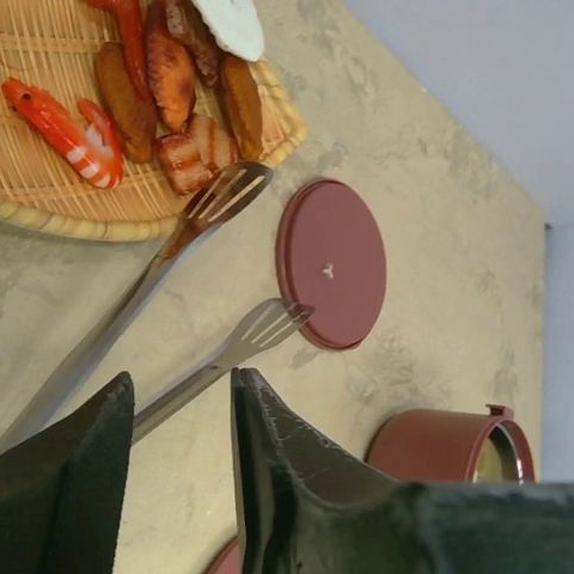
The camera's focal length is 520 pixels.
### Compared with the brown food at column 129, row 110, which side edge of the frame is the white slice at column 242, row 26 farther from, right or left?
left

### If we want the white slice at column 242, row 26 and the shrimp at column 87, row 146 less likely to touch, which way should the shrimp at column 87, row 146 be nudged sideways in the picture, left or right?
left

### If detections are sorted by top-left-origin y in ascending order, which comes first, the shrimp at column 87, row 146 or the white slice at column 242, row 26?
the white slice

### Moving sideways, through which edge could the shrimp at column 87, row 146 leave the frame only after the longer trip: right or left?
right

### Which image half, left or right, should the arm drop a lid in so it shares a side with the brown food at column 129, row 110?
left

